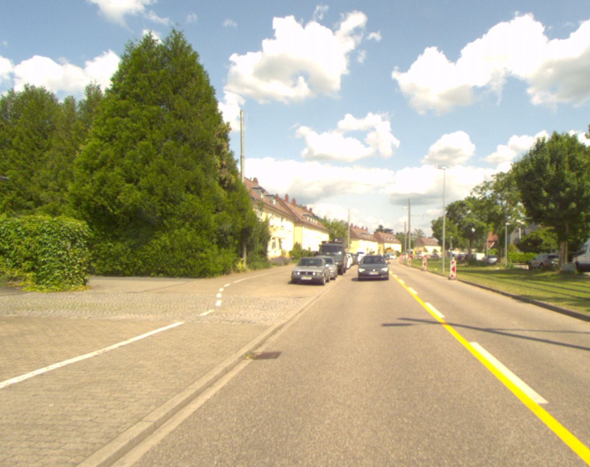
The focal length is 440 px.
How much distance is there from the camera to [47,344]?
27.1 ft

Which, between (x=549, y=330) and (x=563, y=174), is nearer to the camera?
(x=549, y=330)

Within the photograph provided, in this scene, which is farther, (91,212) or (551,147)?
(551,147)

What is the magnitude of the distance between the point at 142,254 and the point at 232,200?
5.78 m

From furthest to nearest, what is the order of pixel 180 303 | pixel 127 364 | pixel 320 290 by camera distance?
pixel 320 290
pixel 180 303
pixel 127 364

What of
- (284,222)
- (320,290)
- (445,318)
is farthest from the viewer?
(284,222)

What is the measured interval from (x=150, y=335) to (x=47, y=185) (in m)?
34.8

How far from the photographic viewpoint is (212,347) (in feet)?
26.4

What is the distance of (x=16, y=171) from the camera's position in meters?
40.7

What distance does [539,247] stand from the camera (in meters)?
57.3

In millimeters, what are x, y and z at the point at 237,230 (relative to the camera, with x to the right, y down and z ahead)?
(-3102, -102, 26202)

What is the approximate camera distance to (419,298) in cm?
1463

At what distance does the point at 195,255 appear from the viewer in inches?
938

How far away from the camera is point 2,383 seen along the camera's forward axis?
600 cm

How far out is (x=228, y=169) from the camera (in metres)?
27.1

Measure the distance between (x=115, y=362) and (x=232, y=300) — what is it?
8.51 meters

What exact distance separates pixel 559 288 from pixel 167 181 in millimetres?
20065

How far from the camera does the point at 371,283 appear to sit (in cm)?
2301

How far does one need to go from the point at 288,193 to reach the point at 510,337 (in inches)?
2733

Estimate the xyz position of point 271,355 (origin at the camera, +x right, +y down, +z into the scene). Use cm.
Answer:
(-36, 214, 768)

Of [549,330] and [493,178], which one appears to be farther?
[493,178]

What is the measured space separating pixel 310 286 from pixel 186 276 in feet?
22.9

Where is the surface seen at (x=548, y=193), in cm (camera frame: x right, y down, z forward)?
(1820, -292, 2887)
